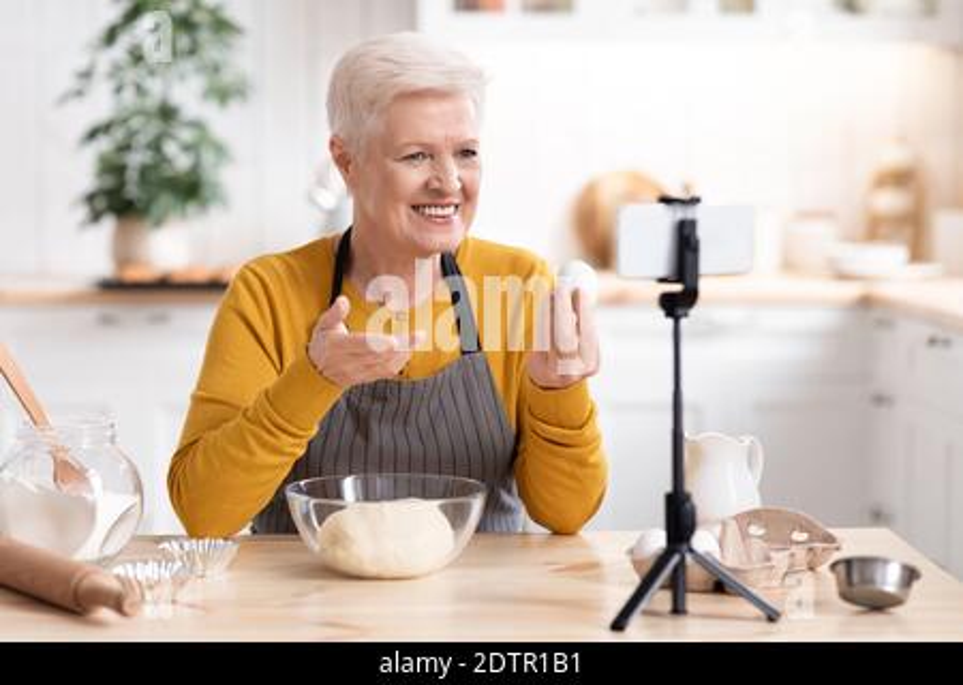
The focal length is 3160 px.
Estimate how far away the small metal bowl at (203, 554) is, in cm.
358.3
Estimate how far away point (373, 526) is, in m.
3.559
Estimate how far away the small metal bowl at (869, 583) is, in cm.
344.2
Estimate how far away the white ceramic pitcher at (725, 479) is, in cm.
366.0
